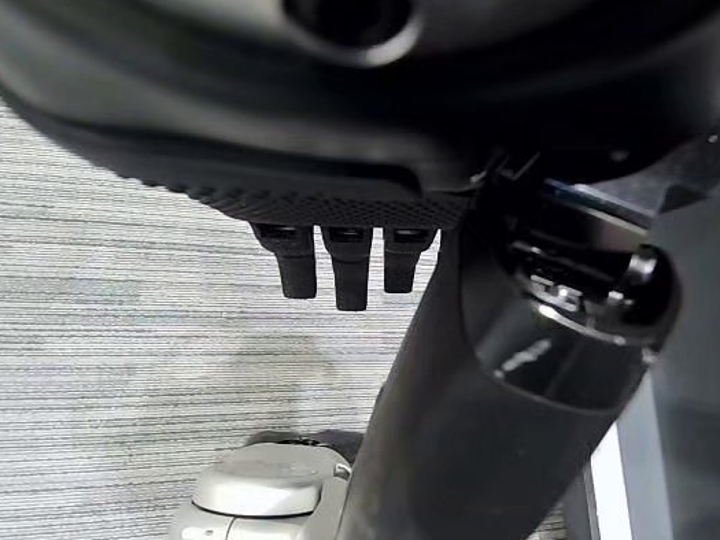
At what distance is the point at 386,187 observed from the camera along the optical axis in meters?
0.07

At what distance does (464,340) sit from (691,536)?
691 millimetres

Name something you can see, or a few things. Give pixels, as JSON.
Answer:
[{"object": "floor", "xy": [104, 370]}]

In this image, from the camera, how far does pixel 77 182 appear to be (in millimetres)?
609

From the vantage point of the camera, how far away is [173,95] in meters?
0.06

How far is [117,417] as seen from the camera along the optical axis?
0.55 metres

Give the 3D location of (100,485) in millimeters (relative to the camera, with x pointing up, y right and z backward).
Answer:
(-265, -315, -524)

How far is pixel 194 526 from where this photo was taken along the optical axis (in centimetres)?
24.2

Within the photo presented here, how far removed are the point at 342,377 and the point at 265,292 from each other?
0.548 feet

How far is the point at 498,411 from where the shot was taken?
0.07 meters

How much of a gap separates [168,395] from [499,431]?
581mm

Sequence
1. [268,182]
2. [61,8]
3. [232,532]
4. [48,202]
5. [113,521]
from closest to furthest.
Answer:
[61,8] → [268,182] → [232,532] → [113,521] → [48,202]

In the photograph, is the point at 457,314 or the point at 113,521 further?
the point at 113,521

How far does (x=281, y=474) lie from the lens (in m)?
0.26

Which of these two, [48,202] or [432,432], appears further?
[48,202]

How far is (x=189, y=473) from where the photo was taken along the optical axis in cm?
54.7

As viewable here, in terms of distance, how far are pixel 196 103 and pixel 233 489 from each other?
240mm

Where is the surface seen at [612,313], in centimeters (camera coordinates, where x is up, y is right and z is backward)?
(-0.7, 4.0, -6.3)
